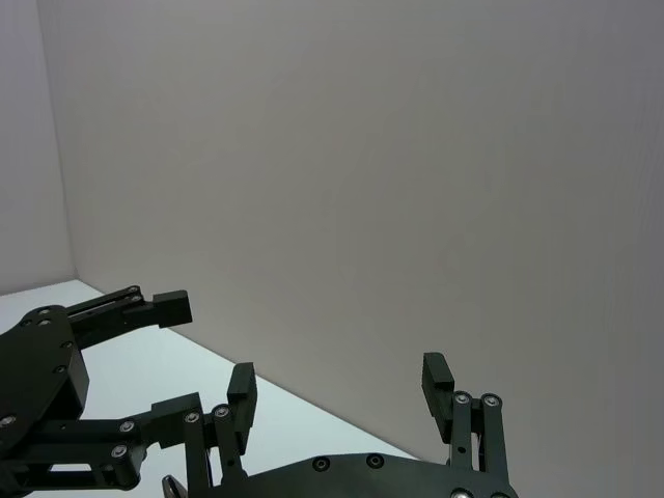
* **depth reading for the spot at pixel (136, 400):** 446 millimetres
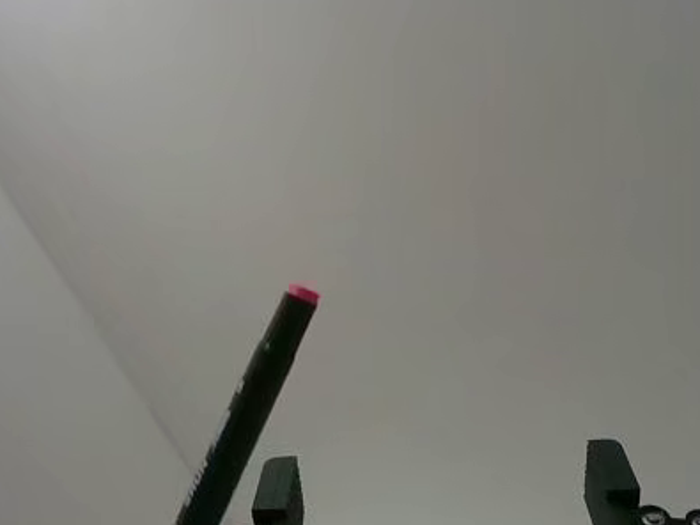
* **depth reading for the spot at pixel (465, 11):** 333 millimetres
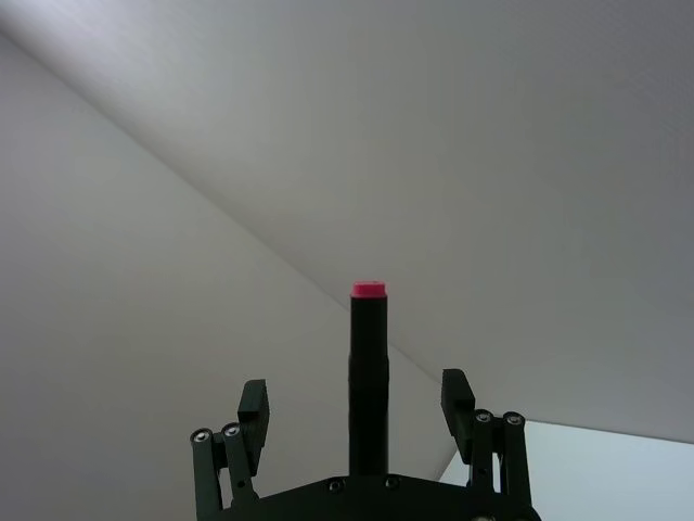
* **depth reading for the spot at pixel (568, 238):** 309 millimetres
